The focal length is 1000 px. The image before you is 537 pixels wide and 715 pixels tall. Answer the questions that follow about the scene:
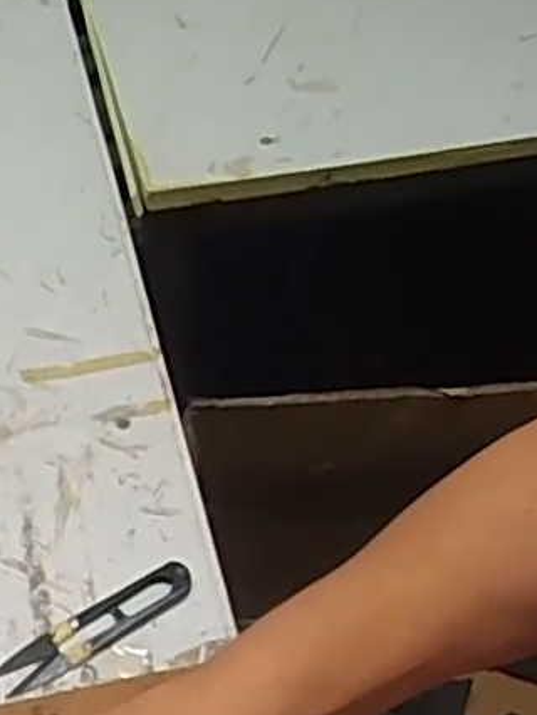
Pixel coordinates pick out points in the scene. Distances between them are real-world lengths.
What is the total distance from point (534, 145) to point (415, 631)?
1.634 ft

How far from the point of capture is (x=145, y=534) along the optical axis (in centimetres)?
51.3

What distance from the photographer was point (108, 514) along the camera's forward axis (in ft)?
1.703

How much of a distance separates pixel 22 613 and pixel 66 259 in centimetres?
24.1

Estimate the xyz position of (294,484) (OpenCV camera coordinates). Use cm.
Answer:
(2.6, 13.1, 101.8)

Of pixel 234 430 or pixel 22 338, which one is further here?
pixel 234 430

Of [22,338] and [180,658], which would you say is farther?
[22,338]

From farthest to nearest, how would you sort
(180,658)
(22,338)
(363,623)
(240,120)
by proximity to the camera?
(240,120), (22,338), (180,658), (363,623)

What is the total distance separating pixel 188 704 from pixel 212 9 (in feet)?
3.589

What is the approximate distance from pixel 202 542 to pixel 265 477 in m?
0.494

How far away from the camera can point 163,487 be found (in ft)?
1.747

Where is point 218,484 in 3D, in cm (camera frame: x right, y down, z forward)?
(-5.1, 12.9, 100.6)

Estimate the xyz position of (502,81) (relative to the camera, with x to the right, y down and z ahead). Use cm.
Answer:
(17.3, -20.3, 77.5)

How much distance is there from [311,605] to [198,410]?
0.597 meters

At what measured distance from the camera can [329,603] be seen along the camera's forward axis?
31.8 cm

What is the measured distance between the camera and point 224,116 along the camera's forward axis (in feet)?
2.467

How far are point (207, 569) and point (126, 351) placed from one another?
0.152 metres

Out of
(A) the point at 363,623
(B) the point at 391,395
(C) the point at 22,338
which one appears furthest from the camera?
(B) the point at 391,395

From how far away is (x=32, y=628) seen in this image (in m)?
0.473

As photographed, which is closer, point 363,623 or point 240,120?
point 363,623

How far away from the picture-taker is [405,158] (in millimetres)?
709

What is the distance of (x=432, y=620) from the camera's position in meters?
0.334

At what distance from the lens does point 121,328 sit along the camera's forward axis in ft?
1.980
